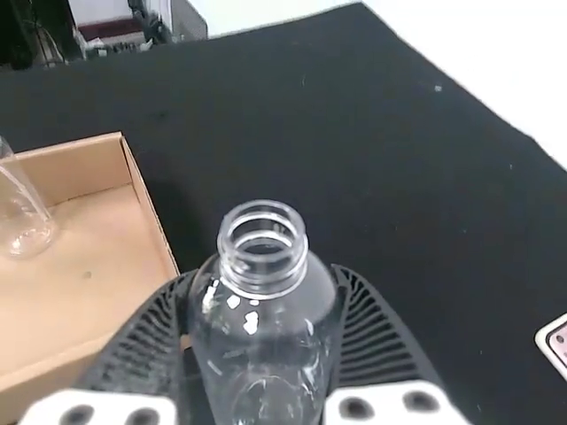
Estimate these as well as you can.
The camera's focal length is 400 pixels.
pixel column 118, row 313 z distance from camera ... 10.0 in
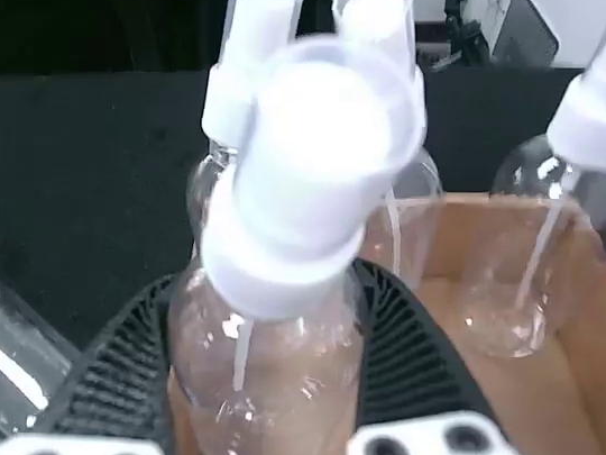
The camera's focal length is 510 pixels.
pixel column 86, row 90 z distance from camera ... 13.0 in
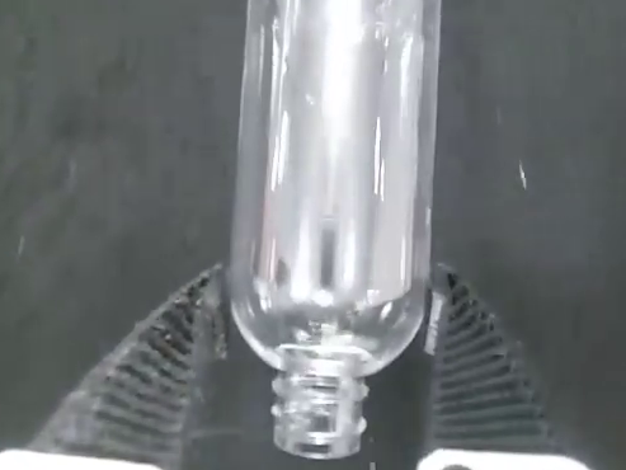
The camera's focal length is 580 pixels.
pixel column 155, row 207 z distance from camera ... 5.9 in
